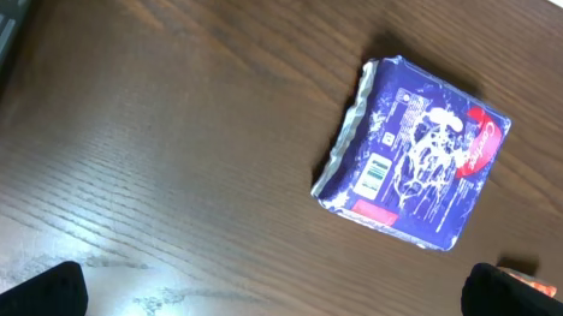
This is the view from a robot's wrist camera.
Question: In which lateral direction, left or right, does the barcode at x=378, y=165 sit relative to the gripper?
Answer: right

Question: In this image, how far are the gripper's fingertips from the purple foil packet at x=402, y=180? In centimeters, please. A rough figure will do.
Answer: ~23 centimetres

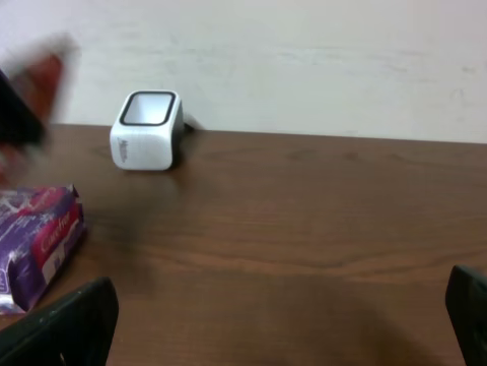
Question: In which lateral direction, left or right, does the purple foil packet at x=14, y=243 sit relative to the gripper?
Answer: left

